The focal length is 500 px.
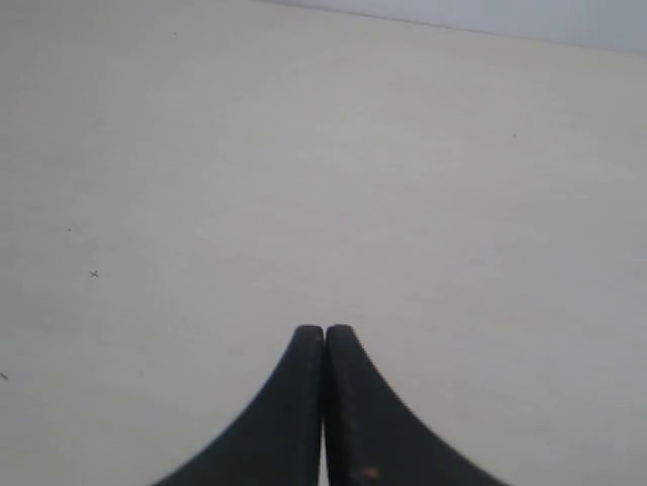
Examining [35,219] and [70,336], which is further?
[35,219]

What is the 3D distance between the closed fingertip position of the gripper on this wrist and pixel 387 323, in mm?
328

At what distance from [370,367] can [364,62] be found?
0.538m

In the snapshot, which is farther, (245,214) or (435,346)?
(245,214)

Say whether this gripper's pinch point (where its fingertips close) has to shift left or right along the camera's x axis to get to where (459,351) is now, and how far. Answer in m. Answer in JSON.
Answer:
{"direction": "right", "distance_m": 0.115}

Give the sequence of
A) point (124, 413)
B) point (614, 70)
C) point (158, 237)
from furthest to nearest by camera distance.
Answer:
point (614, 70), point (158, 237), point (124, 413)

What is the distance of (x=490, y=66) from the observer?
0.577 m

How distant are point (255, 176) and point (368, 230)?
5.15 inches

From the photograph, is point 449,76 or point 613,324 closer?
point 613,324

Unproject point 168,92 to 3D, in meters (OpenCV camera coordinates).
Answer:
(-0.175, -0.148, 0.569)

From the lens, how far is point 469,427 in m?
0.397

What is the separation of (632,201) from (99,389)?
1.700ft

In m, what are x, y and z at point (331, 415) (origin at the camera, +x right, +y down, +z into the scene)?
(0.002, 0.037, 0.097)

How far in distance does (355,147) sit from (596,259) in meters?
0.254

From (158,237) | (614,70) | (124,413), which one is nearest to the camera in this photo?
(124,413)

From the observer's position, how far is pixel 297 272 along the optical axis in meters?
0.463

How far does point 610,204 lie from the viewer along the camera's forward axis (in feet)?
1.609

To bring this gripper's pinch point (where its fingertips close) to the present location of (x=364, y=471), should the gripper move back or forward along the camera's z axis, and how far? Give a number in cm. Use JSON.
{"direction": "back", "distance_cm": 5.7}

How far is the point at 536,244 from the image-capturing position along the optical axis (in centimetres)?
47.1

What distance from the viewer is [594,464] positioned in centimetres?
38.3

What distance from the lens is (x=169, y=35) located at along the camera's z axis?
61.0 cm

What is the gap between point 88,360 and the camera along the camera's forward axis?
1.409 feet

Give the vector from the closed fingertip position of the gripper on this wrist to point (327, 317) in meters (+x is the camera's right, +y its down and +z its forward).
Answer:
(0.003, 0.050, 0.322)

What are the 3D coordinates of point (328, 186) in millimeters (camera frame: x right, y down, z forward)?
(6, -37, 507)

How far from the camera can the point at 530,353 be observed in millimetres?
423

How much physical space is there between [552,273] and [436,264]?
0.341ft

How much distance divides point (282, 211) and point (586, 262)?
0.288m
